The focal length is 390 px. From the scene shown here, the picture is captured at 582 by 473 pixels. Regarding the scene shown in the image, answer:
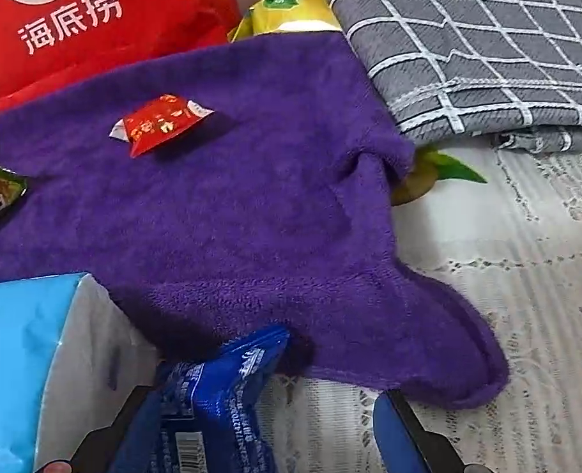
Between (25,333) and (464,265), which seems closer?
(25,333)

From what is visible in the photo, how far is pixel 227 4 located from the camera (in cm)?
26.8

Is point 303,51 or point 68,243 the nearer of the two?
point 68,243

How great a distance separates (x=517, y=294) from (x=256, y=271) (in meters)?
0.11

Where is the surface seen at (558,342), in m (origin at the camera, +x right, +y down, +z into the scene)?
(0.106, 0.037, 0.125)

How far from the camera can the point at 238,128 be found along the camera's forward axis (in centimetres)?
22.9

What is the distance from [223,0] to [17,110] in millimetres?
200

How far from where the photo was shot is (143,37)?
25.3cm

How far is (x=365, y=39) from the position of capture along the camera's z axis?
8.37 inches

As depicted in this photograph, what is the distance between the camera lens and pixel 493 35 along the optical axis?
0.22 meters

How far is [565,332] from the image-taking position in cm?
12.7

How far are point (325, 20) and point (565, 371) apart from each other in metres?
0.25

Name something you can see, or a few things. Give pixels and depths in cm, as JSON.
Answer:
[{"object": "folded grey checked cloth", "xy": [501, 30], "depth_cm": 22.3}, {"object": "red packet", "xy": [163, 123], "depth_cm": 21.7}, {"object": "purple towel", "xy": [227, 215], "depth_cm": 18.6}, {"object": "blue snack packet", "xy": [207, 433], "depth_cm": 9.5}]

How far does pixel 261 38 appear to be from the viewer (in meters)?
0.25

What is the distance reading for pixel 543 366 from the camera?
12.0 cm

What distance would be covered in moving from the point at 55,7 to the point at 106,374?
10.83 inches

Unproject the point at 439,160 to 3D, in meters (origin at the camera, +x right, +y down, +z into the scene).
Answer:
(0.077, -0.041, 0.192)
